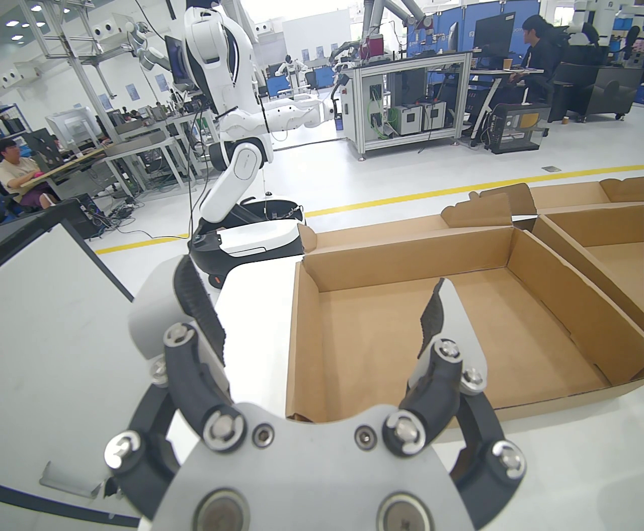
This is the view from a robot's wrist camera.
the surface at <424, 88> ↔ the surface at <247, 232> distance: 3.05 metres
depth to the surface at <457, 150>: 2.55 metres
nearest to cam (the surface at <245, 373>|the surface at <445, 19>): the surface at <245, 373>
